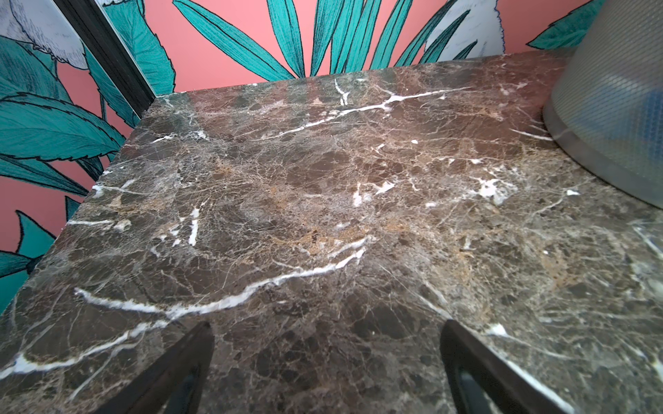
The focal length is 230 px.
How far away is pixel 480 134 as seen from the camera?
0.826 ft

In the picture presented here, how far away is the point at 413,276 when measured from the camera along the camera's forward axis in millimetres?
167

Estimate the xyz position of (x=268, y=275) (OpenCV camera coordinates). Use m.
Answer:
(-0.043, 0.054, 0.176)

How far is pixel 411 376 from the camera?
13.3cm

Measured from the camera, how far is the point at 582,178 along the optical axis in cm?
20.7

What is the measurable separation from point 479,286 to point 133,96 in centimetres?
52.1

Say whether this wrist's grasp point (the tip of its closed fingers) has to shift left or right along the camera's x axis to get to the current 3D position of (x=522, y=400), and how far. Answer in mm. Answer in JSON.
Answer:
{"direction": "right", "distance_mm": 51}

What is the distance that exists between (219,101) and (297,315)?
0.307 meters

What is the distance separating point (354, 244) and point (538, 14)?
466 mm

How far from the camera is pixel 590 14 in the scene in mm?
365

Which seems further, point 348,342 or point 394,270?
point 394,270

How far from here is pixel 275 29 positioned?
1.145ft

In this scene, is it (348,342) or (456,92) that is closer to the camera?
(348,342)

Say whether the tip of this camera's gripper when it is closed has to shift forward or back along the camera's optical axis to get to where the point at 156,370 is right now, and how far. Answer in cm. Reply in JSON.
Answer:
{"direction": "back", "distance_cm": 2.6}

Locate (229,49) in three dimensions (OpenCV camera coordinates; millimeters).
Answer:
(-148, -220, 364)

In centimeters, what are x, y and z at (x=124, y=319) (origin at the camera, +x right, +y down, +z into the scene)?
(-14.2, 8.0, 16.5)

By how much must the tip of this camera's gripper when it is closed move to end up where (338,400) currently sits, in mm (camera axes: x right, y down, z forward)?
(9, 53, 35)

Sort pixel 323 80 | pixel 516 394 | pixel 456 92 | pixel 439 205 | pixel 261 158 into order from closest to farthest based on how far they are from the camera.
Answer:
pixel 516 394 < pixel 439 205 < pixel 261 158 < pixel 456 92 < pixel 323 80

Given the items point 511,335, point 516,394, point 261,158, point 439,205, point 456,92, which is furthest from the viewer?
point 456,92

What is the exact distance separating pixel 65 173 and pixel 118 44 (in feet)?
0.628

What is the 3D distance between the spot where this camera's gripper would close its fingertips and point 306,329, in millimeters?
65

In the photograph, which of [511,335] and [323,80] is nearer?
[511,335]

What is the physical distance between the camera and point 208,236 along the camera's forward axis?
7.96 inches

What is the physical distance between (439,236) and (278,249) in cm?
12.9

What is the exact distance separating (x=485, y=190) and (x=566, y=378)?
0.419 feet

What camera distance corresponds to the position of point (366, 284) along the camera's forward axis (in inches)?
6.55

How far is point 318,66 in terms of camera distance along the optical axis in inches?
15.36
